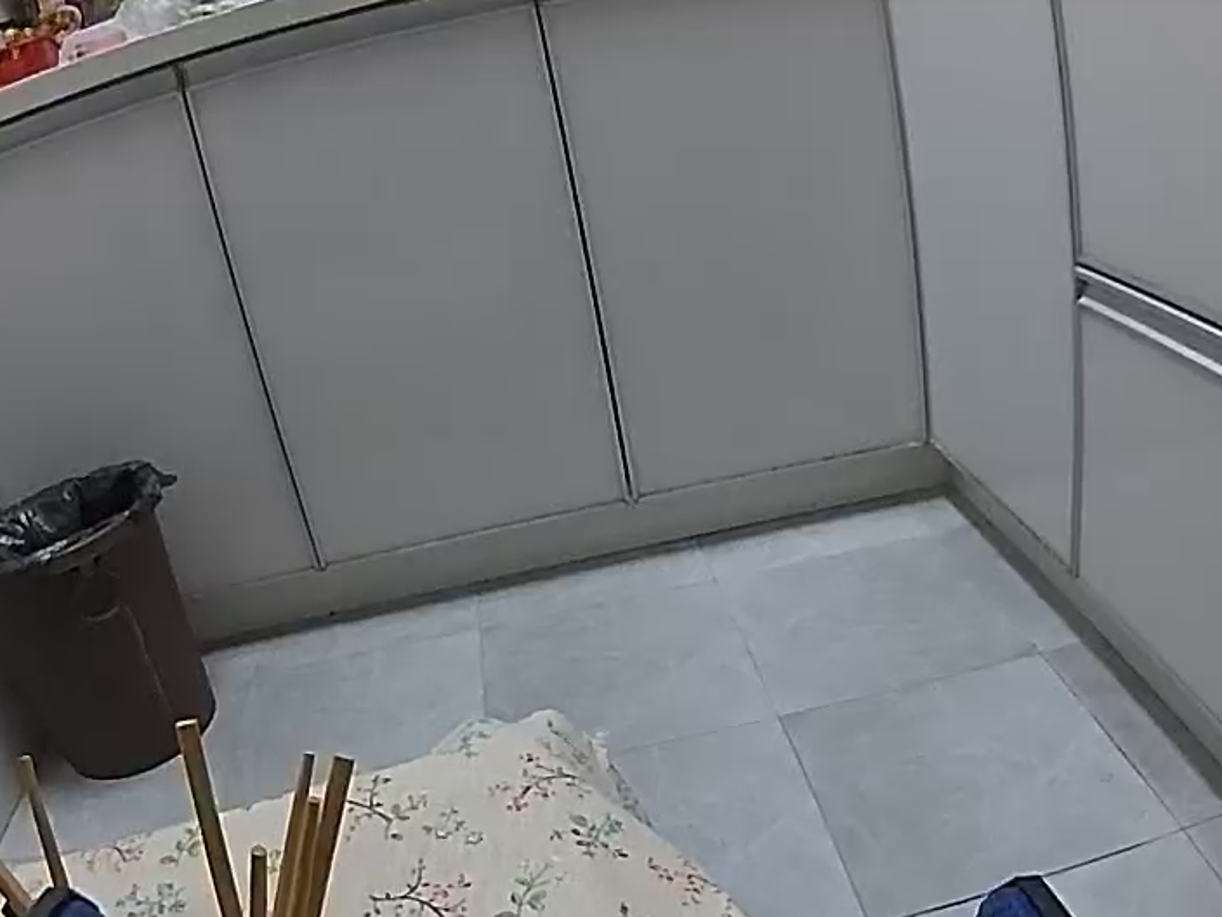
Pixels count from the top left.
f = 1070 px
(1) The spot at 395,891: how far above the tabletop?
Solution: 0.0 inches
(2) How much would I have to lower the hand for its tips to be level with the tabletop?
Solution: 11.7 inches
